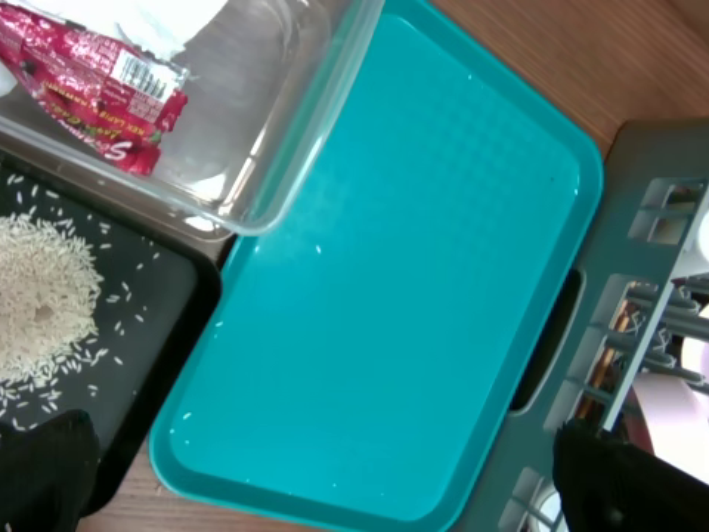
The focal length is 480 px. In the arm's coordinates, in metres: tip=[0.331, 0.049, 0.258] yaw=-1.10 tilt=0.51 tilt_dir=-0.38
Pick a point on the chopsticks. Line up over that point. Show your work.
Chopsticks: pixel (613, 353)
Spot straight below the gripper: (180, 268)
Offset right in the picture ≈ 0.348 m
Offset up in the picture ≈ -0.079 m
Picture right, in the arm's axes = (cos(yaw), sin(yaw)) = (cos(-1.10), sin(-1.10)) = (0.454, -0.891)
Picture up, in the arm's axes = (-sin(yaw), cos(yaw)) = (0.891, 0.454)
Move = offset right × picture right + offset up × picture up = 0.348 × (0.454, -0.891) + (-0.079) × (0.891, 0.454) = (0.088, -0.346) m
Goal = tip + move = (0.331, 0.049) + (0.088, -0.346) = (0.419, -0.297) m
Distance to move = √(0.088² + (-0.346)²) = 0.357 m
Lined up to begin with (within 0.02 m)? 0.357 ≥ 0.02, so no
